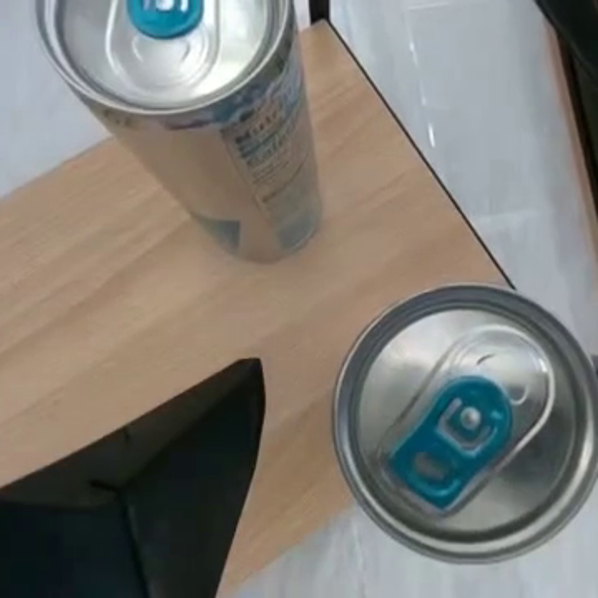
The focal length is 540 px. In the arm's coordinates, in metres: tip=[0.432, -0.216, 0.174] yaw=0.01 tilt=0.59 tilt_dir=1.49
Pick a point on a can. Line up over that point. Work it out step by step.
Can: pixel (469, 401)
Where the gripper would land: (430, 389)
Gap right in the picture ≈ 0.005 m
Gap up in the picture ≈ -0.003 m
Picture right, in the arm's axes = (cos(yaw), sin(yaw)) = (cos(0.01), sin(0.01)) = (1.000, 0.010)
Picture up, in the arm's axes = (-sin(yaw), cos(yaw)) = (-0.010, 1.000)
Move = gap right · picture right + gap up · picture up = 0.005 · (1.000, 0.010) + (-0.003) · (-0.010, 1.000) = (0.005, -0.003) m
Target = tip + move = (0.432, -0.216) + (0.005, -0.003) = (0.437, -0.219) m
Distance to move = √(0.005² + (-0.003)²) = 0.006 m
Lined up to begin with (within 0.02 m)? 0.006 < 0.02, so yes
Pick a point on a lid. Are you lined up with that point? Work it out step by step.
Lid: pixel (151, 55)
Where the gripper would land: (430, 389)
Gap right in the picture ≈ -0.058 m
Gap up in the picture ≈ 0.068 m
Picture right, in the arm's axes = (cos(yaw), sin(yaw)) = (cos(0.01), sin(0.01)) = (1.000, 0.010)
Picture up, in the arm's axes = (-sin(yaw), cos(yaw)) = (-0.010, 1.000)
Move = gap right · picture right + gap up · picture up = -0.058 · (1.000, 0.010) + 0.068 · (-0.010, 1.000) = (-0.059, 0.067) m
Target = tip + move = (0.432, -0.216) + (-0.059, 0.067) = (0.373, -0.149) m
Distance to move = √((-0.059)² + 0.067²) = 0.089 m
Lined up (within 0.02 m)? 0.089 ≥ 0.02, so no
